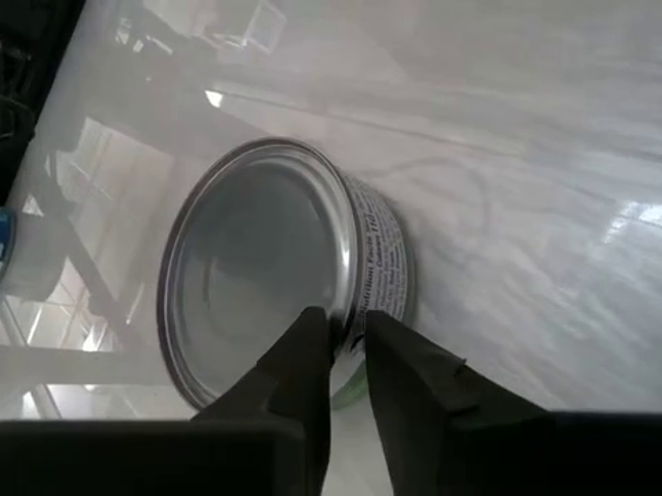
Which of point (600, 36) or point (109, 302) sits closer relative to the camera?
point (600, 36)

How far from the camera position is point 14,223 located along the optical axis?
386 mm

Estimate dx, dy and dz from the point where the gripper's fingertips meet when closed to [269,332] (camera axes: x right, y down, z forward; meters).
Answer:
(-0.020, 0.003, 0.007)

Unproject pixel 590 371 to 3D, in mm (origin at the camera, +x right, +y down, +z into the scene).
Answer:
(58, 28, 103)

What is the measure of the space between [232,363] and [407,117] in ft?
0.31

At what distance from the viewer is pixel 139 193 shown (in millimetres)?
253

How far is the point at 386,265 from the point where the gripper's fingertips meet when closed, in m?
0.02

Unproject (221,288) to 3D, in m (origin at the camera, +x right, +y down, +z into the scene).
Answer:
(-0.032, 0.012, 0.130)

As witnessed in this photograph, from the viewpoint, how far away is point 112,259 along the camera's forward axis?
25.6cm

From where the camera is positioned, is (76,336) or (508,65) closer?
(508,65)

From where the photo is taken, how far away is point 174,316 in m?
0.14

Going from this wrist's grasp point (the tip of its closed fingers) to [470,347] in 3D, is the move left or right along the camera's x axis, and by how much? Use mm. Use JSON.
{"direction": "right", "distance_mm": 33}

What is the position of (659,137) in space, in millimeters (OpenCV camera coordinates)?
(75, -25, 105)

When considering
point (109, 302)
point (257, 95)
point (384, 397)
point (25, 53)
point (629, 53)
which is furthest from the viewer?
point (25, 53)

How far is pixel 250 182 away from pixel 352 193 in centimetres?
3.4

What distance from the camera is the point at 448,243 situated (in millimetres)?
130

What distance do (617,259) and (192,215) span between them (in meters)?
0.12

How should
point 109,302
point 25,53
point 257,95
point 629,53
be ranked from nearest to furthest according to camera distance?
1. point 629,53
2. point 257,95
3. point 109,302
4. point 25,53

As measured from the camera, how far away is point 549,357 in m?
0.11

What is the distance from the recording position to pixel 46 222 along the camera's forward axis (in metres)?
0.34

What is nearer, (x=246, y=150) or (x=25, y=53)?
(x=246, y=150)

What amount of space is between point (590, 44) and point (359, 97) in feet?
0.24

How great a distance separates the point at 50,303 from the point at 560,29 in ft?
1.08

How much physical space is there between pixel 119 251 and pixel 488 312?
0.697 ft

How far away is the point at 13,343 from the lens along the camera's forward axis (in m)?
0.33

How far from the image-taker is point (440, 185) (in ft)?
0.45

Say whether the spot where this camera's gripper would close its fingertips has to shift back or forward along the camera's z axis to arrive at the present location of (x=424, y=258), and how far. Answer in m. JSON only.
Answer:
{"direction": "forward", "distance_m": 0.025}
